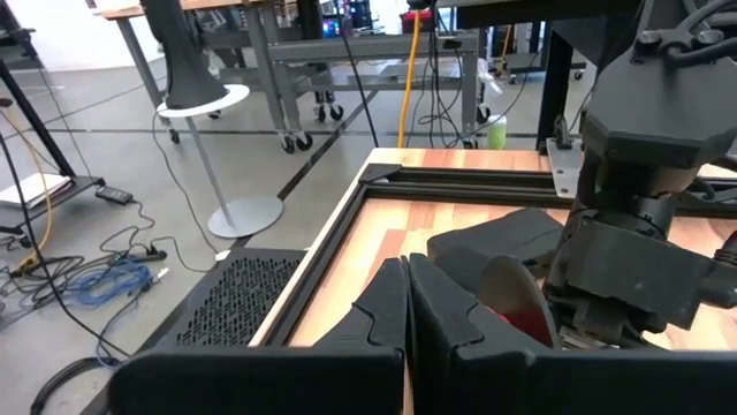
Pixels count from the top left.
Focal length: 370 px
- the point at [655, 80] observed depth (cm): 18.3
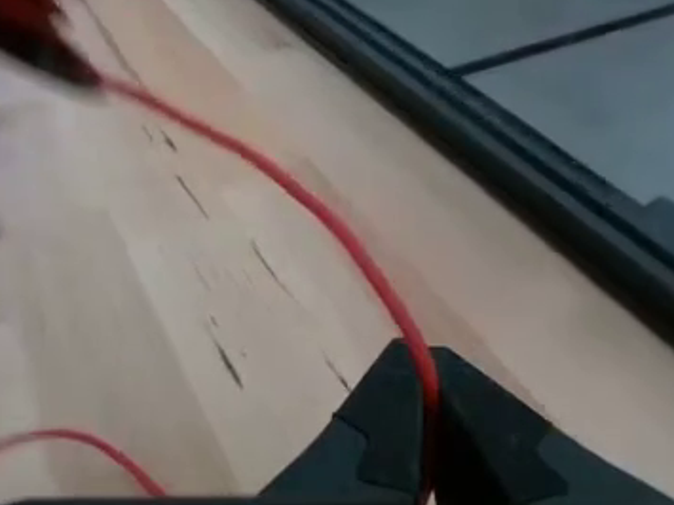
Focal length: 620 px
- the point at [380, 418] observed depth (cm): 7.4
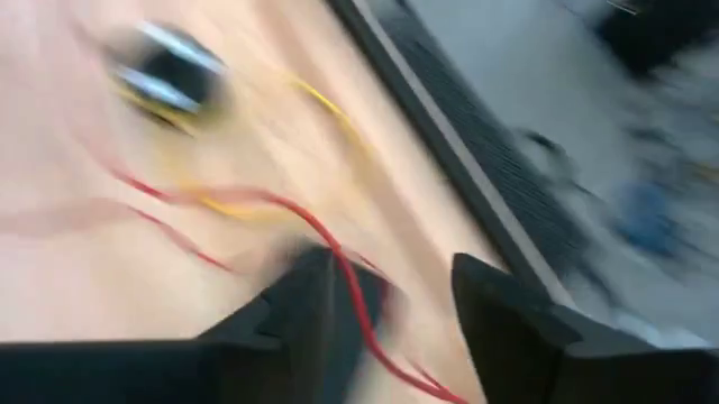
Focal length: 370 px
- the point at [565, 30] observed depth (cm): 187.3
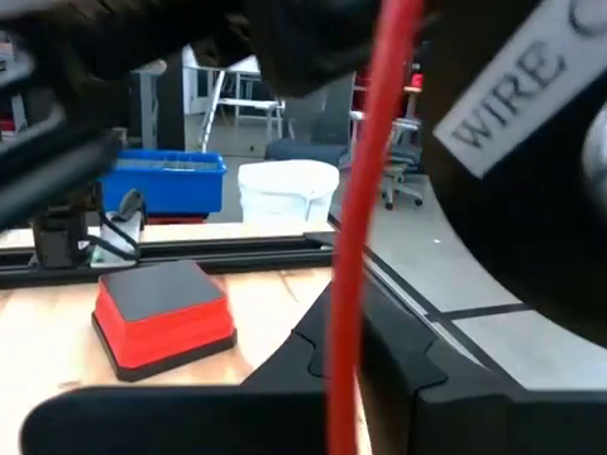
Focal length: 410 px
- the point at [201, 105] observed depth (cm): 473.3
